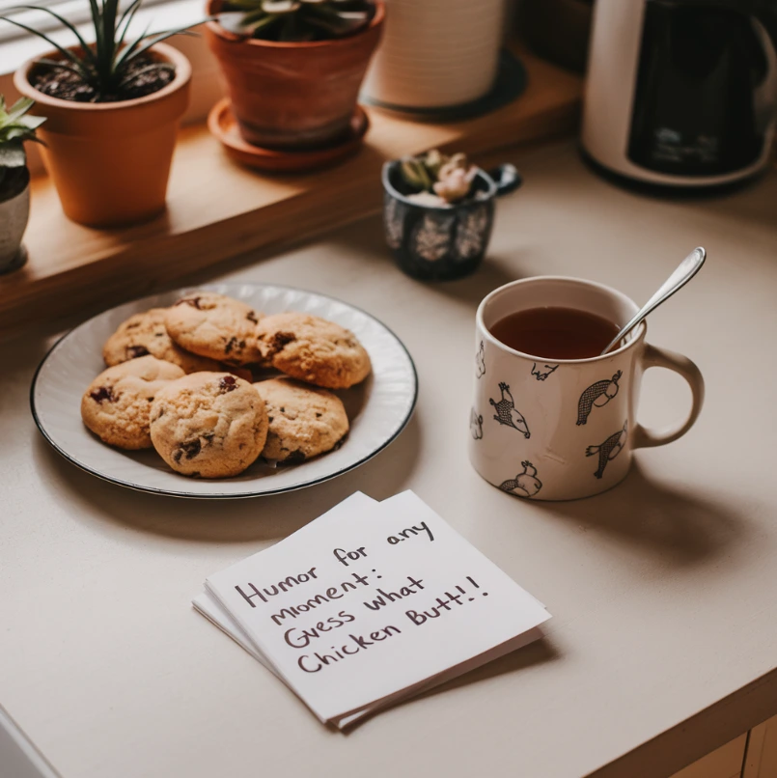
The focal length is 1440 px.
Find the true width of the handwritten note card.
10.7 cm

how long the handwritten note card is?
17.1 cm

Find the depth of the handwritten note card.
72.4 cm

